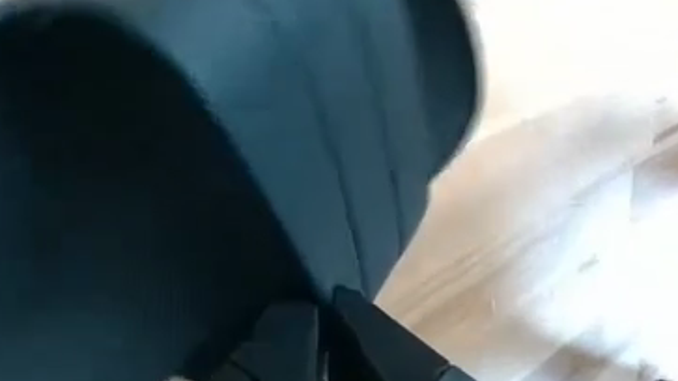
Query: Which of these is closer to the viewer: the spot at (98, 141) or the spot at (572, 169)?
Result: I'd say the spot at (98, 141).
Query: 10cm: is the spot at (73, 197) farther than that from the camera? Answer yes or no.
Result: Yes
Query: Depth estimate for the spot at (75, 159), please.
Result: Maybe 13.9cm.
